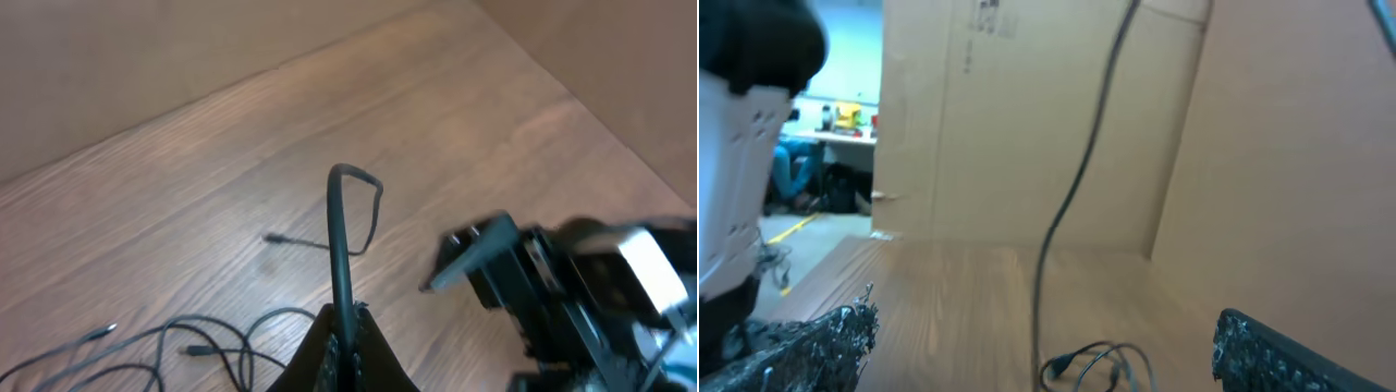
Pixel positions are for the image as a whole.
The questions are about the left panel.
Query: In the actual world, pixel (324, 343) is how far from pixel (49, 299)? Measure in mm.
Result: ~535 mm
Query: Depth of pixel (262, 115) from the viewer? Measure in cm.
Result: ~62.1 cm
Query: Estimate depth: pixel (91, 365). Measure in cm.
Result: ~42.3 cm
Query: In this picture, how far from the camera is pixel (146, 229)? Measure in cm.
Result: ~50.0 cm
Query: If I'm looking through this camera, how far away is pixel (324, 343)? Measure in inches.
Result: ~2.8 in
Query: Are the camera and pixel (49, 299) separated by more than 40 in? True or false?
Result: false
